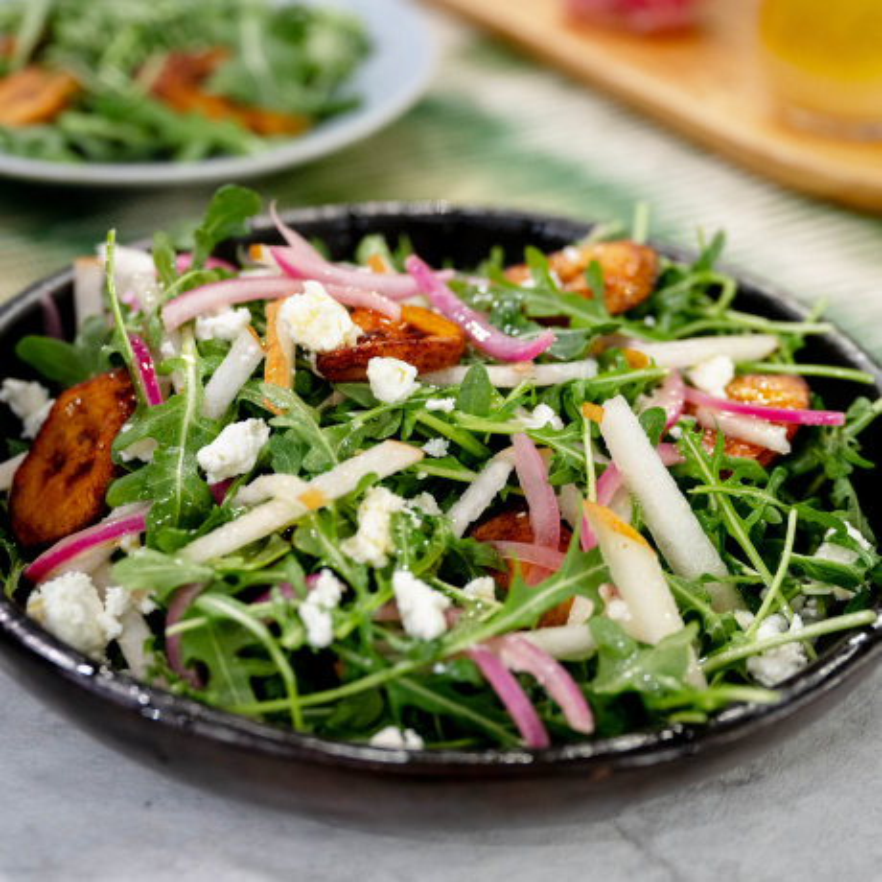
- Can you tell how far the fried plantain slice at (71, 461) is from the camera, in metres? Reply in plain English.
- From the lens, the fried plantain slice at (71, 461) is about 0.45 m away.
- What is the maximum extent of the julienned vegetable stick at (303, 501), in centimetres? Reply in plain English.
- The estimated length of the julienned vegetable stick at (303, 501) is 6 cm.
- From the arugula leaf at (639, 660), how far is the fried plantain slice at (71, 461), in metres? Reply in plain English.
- The arugula leaf at (639, 660) and the fried plantain slice at (71, 461) are 0.16 m apart.
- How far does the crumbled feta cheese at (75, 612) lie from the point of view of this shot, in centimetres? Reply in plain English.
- Along the camera's viewing axis, the crumbled feta cheese at (75, 612) is 40 cm out.
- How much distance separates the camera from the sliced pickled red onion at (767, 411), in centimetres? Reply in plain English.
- The sliced pickled red onion at (767, 411) has a depth from the camera of 48 cm.
